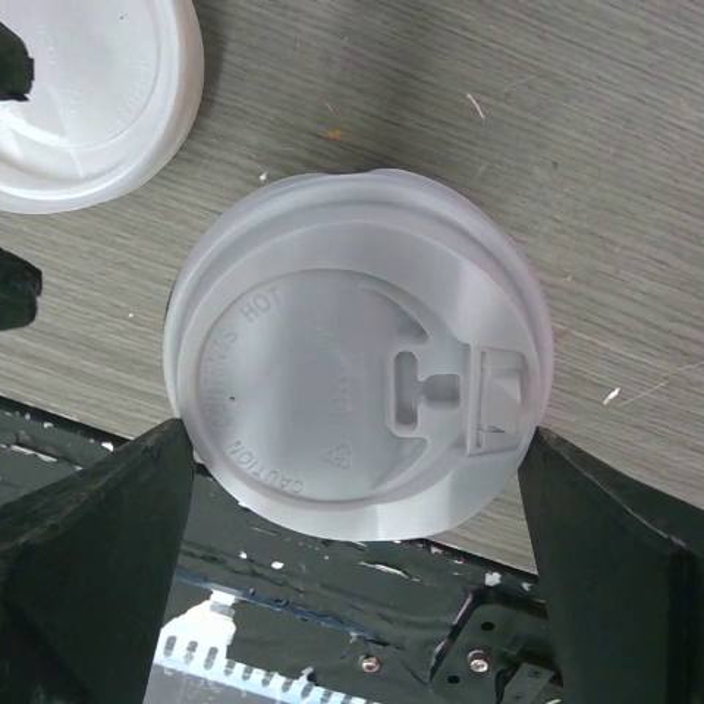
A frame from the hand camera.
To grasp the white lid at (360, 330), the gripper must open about 8.3cm.
